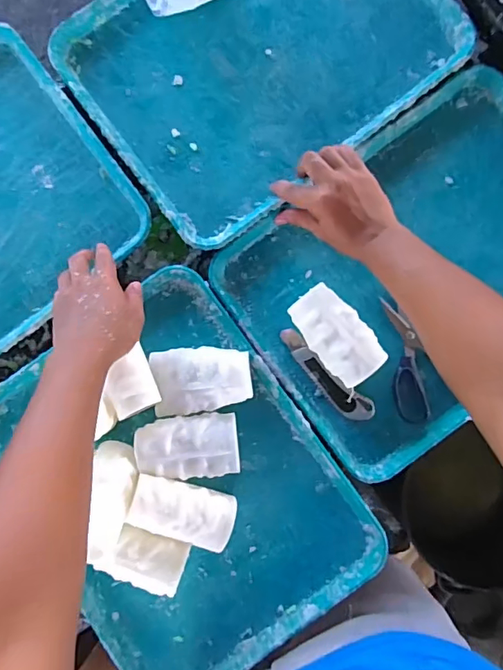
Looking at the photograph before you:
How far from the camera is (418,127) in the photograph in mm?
607

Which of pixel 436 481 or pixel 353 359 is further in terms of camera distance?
pixel 436 481

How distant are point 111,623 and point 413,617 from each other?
0.36m

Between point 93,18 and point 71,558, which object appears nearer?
point 71,558

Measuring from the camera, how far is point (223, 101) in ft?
2.00

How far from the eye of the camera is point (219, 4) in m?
0.61

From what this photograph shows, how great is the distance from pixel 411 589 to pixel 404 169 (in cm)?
55.6

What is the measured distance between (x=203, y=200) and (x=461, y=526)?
2.526 ft

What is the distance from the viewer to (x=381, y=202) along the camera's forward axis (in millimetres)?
548

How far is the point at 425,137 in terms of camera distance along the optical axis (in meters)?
0.61

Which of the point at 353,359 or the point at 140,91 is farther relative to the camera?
the point at 140,91

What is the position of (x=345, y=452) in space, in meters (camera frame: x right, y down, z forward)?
(0.114, 0.142, 0.597)

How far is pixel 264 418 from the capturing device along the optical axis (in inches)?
23.91

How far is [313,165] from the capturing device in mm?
543

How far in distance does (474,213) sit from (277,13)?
0.36 metres

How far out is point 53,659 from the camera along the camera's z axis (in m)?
0.28

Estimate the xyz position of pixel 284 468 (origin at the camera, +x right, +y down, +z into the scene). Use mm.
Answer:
(40, 164, 606)

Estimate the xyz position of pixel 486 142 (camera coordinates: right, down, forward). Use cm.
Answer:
(29.7, -24.4, 61.1)

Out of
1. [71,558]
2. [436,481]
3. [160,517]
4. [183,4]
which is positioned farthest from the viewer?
[436,481]

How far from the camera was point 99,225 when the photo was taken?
1.999 ft

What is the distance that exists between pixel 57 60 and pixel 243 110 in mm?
242

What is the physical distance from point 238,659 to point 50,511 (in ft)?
1.24

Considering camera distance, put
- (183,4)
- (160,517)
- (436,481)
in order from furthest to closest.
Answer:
(436,481) > (183,4) > (160,517)
